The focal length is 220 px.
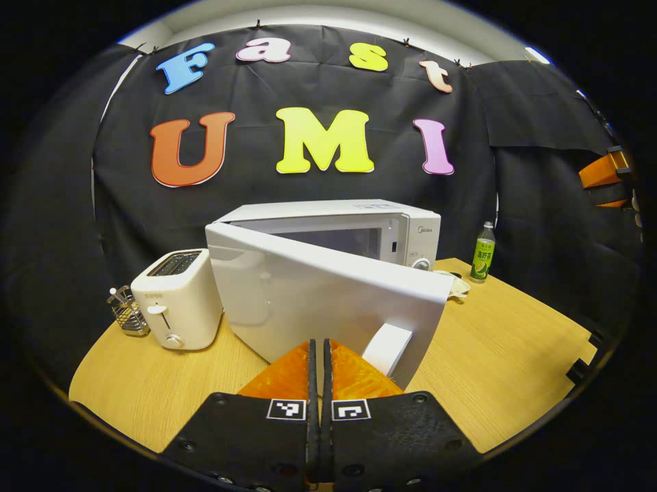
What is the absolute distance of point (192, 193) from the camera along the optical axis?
0.572 m

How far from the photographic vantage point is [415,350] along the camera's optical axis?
119 mm

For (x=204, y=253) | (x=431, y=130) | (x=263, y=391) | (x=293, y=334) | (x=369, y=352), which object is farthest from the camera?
(x=431, y=130)

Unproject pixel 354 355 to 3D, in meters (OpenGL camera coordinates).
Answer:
(0.016, -0.073, -0.113)

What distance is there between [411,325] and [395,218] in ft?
0.932

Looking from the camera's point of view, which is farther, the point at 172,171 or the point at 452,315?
the point at 172,171

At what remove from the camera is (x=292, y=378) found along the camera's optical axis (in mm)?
88

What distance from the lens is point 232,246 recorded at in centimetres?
23.0

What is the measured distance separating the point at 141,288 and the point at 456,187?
41.60 inches

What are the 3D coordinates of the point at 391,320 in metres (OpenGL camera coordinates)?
(0.039, -0.053, -0.125)

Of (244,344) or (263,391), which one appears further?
(244,344)

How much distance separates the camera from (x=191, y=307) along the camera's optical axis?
0.286m

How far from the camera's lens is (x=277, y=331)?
0.218 m

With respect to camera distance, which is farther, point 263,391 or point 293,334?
point 293,334

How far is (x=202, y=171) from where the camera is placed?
0.569 m

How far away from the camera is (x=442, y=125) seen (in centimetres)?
71.6

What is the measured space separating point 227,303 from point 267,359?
11.5cm

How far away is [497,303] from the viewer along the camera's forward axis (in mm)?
420

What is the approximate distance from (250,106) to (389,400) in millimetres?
835

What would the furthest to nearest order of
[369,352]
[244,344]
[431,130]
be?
[431,130] → [244,344] → [369,352]

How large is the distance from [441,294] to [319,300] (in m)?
0.088

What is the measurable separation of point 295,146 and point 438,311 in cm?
70.1

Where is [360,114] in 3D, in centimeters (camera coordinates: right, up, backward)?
(11.9, 55.8, -67.2)
